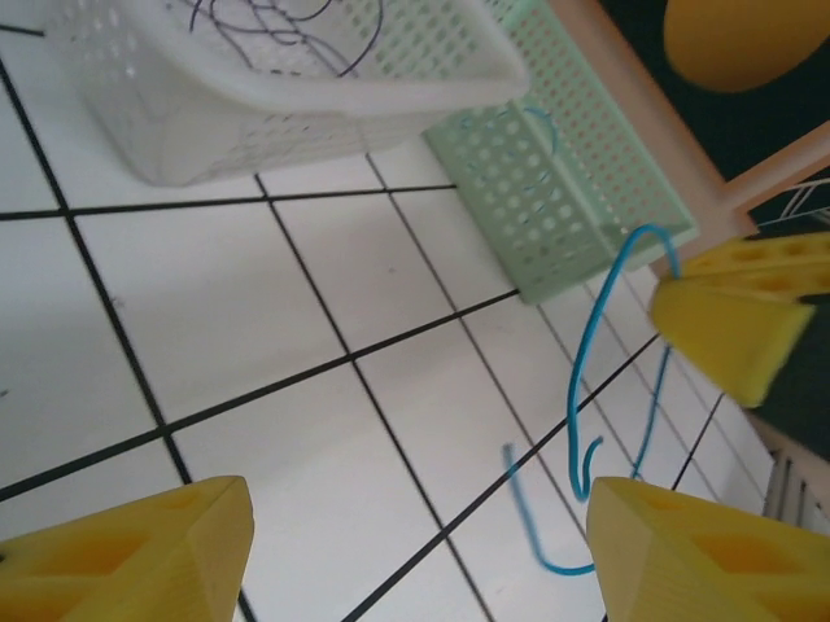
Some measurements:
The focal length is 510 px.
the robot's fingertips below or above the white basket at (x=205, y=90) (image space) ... Below
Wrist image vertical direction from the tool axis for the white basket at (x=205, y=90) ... Up
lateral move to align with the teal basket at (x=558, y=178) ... Right: 9.8 centimetres
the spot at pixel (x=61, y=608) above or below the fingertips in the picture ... Below
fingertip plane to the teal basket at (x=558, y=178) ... 29.0 centimetres
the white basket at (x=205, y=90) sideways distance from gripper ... Left: 6.4 centimetres
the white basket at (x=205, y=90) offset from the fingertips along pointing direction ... 9.7 centimetres
